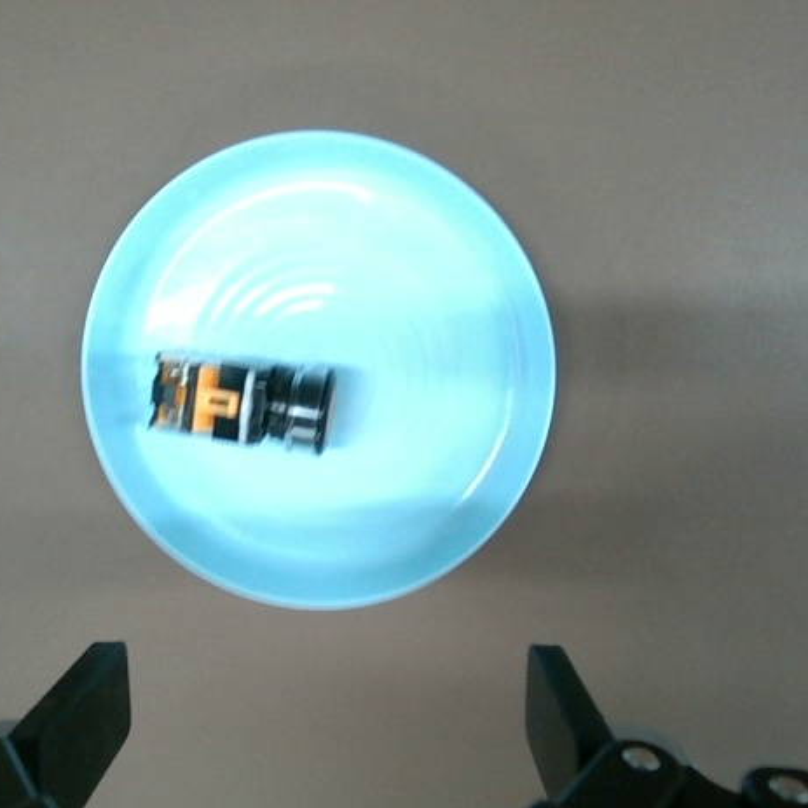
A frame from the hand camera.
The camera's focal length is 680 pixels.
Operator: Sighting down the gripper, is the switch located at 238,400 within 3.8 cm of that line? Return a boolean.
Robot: False
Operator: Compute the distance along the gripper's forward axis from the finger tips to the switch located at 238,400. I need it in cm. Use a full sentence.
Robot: Looking down the gripper's axis, the fingertips are behind the switch located at 238,400 by 8.9 cm.
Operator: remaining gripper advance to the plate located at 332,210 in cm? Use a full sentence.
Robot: To be level with the plate located at 332,210, the gripper must still advance 11.3 cm.
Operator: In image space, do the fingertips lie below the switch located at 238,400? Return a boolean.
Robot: True.
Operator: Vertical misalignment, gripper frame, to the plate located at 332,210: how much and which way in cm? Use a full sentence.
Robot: In the gripper's frame, the plate located at 332,210 sits relative to its pointing line, up or down, at 13.7 cm up.
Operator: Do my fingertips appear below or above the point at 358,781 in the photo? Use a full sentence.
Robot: In the photo, the fingertips are above the point at 358,781.
